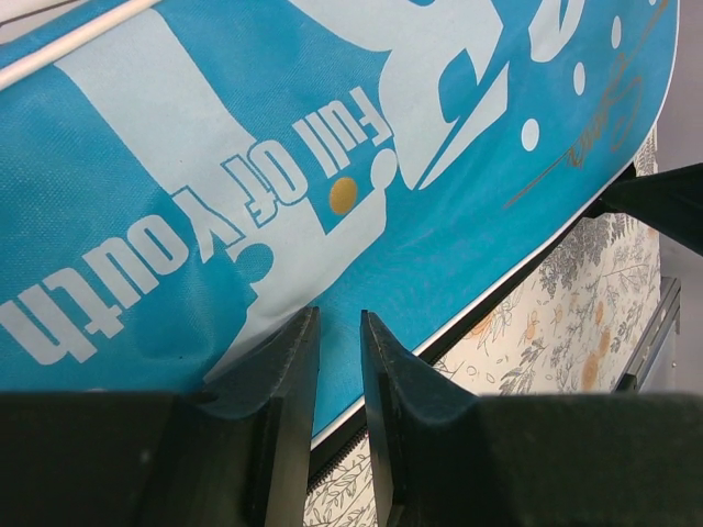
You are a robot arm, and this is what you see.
> Taking 0.15 metres as the threshold, is the spot at pixel <522, 161> beyond it from the camera?
yes
> Please report how much more distance separates the camera from the spot at pixel <678, 135> than from the spot at pixel <86, 228>. Reply in plain English.
0.392 metres farther.
> depth check: the spot at pixel <502, 41> beyond the spot at pixel <616, 311>?
no
